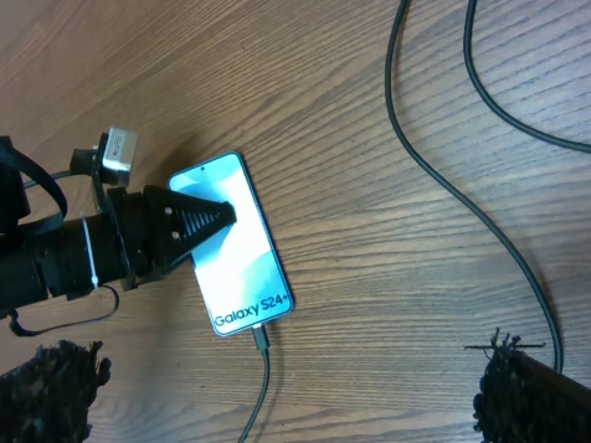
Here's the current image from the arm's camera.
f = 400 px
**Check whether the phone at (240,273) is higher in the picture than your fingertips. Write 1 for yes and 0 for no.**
1.

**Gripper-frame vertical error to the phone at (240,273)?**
The gripper should go 0.134 meters down.

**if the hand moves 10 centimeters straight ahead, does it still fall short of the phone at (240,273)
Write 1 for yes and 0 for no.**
1

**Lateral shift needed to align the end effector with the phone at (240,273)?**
My estimate is 0.051 meters to the left.

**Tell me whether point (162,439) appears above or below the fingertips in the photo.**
In the photo, point (162,439) is below the fingertips.

